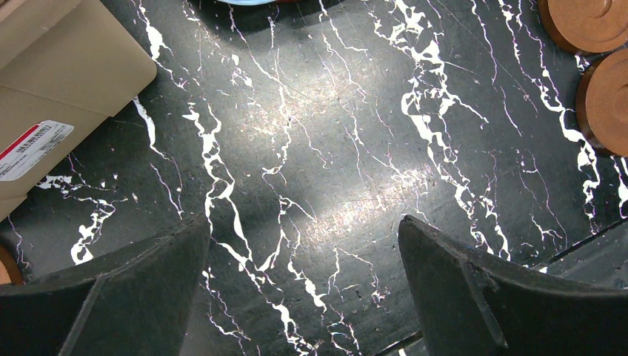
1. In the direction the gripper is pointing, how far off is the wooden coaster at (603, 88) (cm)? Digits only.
19.2
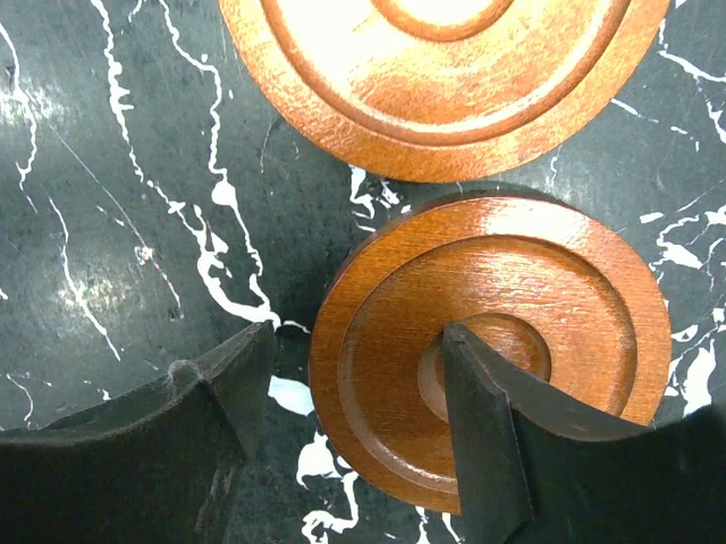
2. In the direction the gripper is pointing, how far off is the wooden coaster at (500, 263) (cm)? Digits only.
1.0
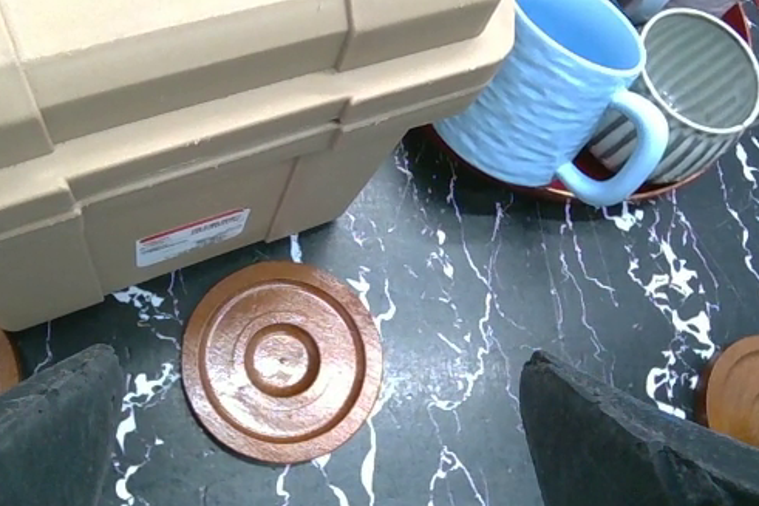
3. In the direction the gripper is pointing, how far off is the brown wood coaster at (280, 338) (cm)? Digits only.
12.8
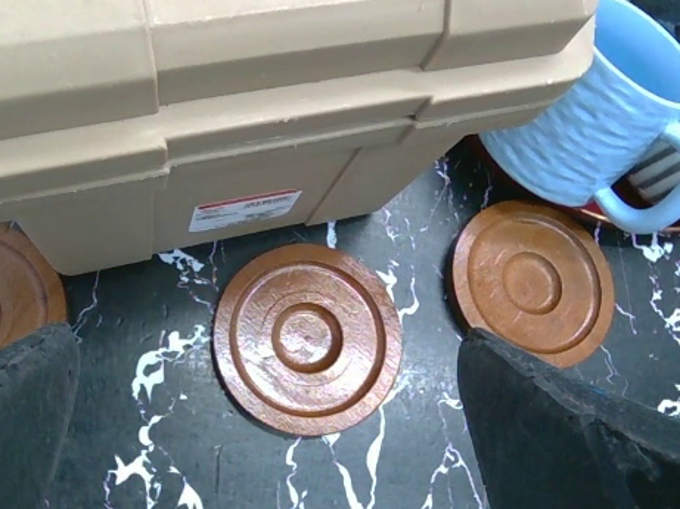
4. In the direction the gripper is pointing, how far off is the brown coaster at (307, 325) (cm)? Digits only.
12.6
